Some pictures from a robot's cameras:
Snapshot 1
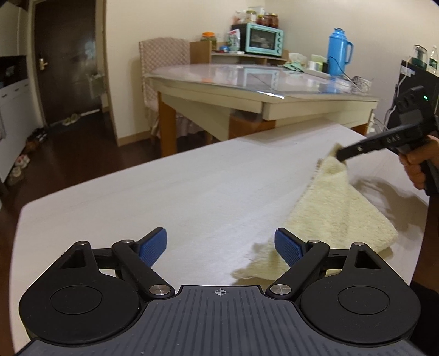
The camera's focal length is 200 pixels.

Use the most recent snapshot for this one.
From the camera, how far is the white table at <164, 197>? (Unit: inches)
Around 10.0 inches
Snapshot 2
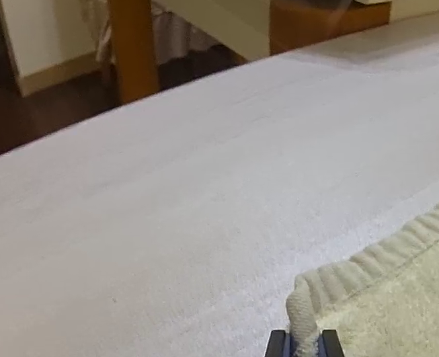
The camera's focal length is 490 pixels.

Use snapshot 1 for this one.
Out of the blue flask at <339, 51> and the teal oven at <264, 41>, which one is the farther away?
The teal oven
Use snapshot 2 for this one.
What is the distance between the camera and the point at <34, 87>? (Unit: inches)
Around 69.5 inches
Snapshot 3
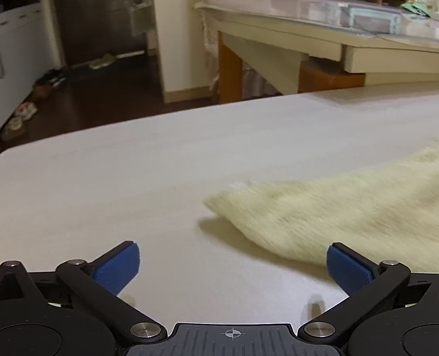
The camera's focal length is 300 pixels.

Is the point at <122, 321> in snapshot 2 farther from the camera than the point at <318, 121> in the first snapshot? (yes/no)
No
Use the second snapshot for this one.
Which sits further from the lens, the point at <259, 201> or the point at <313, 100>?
The point at <313, 100>
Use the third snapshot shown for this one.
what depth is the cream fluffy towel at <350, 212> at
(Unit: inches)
Around 7.3 inches
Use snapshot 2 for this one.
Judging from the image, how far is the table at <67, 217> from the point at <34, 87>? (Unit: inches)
Around 66.7 inches
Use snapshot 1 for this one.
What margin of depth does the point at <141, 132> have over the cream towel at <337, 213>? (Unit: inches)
Around 60.0 inches
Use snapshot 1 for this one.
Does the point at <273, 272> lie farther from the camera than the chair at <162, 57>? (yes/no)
No
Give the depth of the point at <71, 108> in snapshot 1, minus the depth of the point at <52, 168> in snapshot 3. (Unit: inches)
78.8 inches
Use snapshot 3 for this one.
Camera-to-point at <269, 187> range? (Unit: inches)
Around 8.4 inches
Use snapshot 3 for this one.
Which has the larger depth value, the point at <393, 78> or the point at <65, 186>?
The point at <393, 78>
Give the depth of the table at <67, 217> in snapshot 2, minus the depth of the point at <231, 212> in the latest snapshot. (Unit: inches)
1.7 inches
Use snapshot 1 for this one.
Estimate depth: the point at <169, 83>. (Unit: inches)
Around 19.7 inches
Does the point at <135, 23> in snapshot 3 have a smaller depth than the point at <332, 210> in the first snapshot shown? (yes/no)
No
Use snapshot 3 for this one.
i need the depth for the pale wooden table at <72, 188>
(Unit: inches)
Around 9.8 inches
